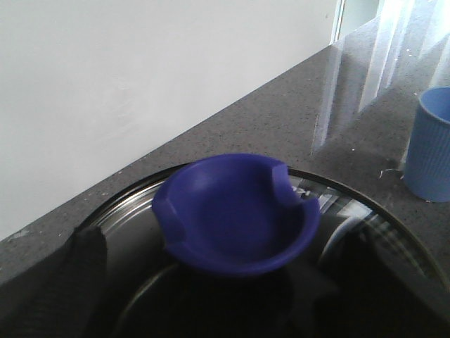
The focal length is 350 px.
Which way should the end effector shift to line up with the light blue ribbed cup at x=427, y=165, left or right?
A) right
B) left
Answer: A) right
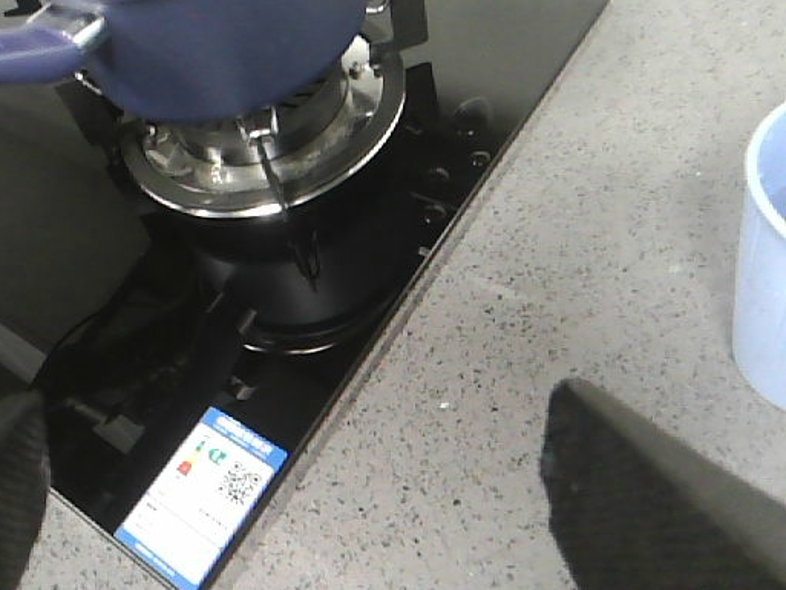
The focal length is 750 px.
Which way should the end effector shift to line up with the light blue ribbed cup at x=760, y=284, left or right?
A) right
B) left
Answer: A) right
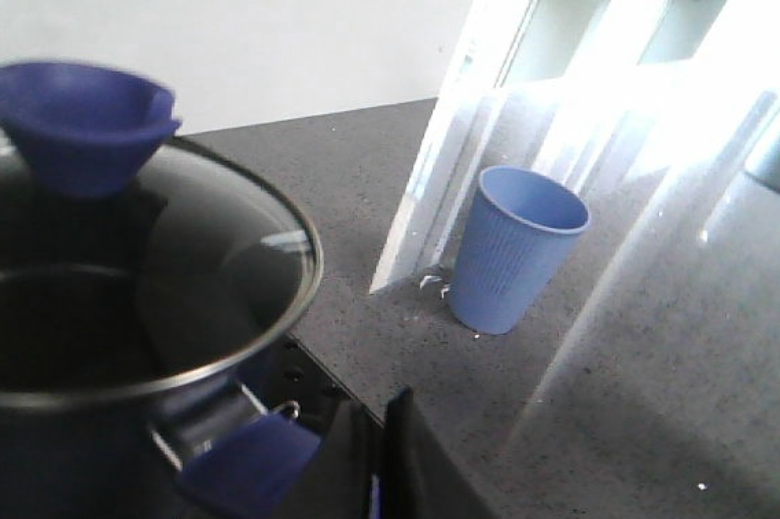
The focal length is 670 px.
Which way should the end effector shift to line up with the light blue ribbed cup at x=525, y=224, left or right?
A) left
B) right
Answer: B) right
